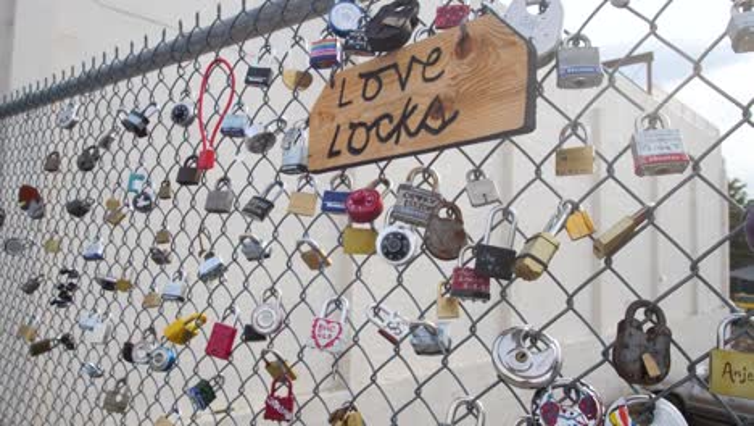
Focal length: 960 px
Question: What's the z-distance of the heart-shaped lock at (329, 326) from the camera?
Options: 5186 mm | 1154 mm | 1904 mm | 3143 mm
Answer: 1154 mm

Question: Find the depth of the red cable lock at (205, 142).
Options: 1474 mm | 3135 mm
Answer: 1474 mm

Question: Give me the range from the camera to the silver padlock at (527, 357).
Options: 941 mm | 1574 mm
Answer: 941 mm

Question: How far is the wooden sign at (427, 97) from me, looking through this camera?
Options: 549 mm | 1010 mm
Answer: 1010 mm

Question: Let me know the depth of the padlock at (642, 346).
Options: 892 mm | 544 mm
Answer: 892 mm

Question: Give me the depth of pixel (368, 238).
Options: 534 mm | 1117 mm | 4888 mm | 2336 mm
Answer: 1117 mm

